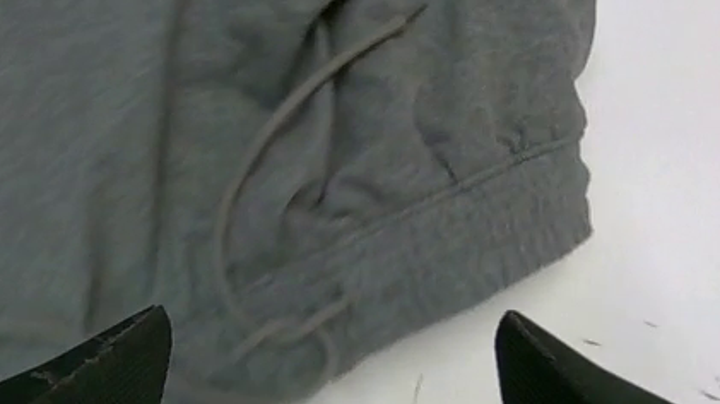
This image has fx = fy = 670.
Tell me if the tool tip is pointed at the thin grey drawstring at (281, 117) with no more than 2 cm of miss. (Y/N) N
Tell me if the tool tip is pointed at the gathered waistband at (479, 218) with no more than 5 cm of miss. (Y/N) N
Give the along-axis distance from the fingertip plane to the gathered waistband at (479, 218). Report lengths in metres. ~0.110 m
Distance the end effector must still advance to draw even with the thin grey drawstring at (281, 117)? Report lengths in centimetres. ~13.1 cm
